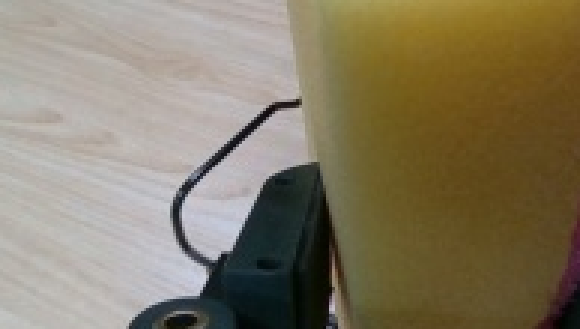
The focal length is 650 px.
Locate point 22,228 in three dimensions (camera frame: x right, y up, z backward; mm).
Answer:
(-116, -29, -302)

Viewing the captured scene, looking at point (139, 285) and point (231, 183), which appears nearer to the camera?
point (139, 285)

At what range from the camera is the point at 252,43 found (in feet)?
1.245

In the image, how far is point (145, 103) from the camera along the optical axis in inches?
13.93

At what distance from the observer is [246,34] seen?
386 millimetres

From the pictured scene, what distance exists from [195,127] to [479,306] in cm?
27.6

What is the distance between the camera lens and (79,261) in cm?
28.4

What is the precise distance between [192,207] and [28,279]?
2.82 inches

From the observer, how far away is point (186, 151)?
0.324 metres

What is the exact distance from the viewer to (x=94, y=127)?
345mm

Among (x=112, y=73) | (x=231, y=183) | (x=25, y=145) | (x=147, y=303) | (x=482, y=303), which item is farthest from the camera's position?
(x=112, y=73)

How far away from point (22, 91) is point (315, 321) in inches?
13.03

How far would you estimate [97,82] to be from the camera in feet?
1.218

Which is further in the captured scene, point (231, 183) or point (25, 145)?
point (25, 145)

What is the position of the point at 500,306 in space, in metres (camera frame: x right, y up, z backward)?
(0.024, -0.016, -0.070)

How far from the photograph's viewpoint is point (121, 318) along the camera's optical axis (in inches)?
10.29

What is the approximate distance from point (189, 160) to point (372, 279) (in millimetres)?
259

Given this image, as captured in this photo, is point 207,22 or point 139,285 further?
point 207,22

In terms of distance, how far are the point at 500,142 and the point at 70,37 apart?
0.388 m

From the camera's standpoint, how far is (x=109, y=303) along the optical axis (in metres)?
0.267

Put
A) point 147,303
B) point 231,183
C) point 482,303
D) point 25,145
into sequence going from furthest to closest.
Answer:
point 25,145, point 231,183, point 147,303, point 482,303

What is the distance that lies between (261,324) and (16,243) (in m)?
0.250

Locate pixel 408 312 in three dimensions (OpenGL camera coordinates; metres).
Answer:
(0.013, -0.016, -0.070)
